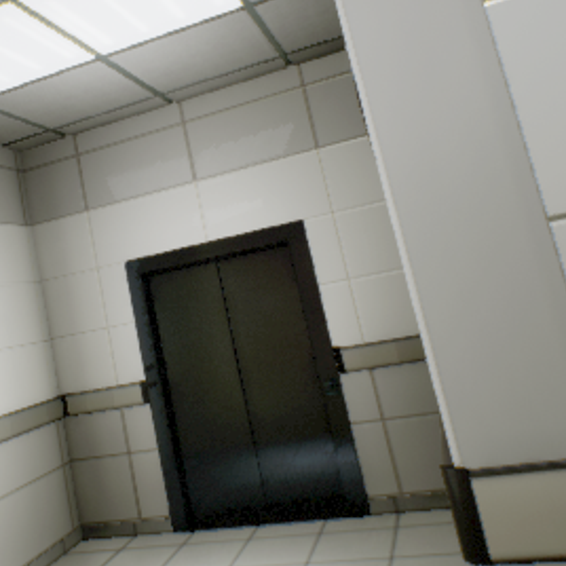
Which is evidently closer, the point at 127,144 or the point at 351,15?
the point at 351,15

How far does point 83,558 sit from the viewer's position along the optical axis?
5.11 meters

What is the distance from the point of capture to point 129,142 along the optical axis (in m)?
5.43

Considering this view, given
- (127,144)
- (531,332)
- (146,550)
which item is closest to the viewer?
(531,332)

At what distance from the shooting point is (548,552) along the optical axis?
58.5 inches

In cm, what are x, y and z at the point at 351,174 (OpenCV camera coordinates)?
(48, -83, 508)

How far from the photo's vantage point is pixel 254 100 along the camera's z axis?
521cm

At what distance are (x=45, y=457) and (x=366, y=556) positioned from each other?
2504mm

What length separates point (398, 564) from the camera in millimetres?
4186

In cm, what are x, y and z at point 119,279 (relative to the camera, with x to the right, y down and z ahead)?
(-137, -4, 548)

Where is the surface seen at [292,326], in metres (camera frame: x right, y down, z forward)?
(0.04, 0.30, 5.32)

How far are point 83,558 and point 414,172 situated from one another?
15.1ft

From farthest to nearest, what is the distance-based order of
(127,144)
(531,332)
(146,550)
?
1. (127,144)
2. (146,550)
3. (531,332)

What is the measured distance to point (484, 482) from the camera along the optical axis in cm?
150

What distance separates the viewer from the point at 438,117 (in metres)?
1.52

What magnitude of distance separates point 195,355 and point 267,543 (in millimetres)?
1439

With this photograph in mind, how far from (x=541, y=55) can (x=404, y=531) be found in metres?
3.79

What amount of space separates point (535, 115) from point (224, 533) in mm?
4385

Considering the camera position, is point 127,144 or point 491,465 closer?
point 491,465

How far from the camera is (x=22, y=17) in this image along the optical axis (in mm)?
3298

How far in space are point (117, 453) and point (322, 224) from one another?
2.45 m

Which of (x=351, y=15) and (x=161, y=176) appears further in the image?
(x=161, y=176)

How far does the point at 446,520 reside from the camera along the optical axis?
15.7 ft
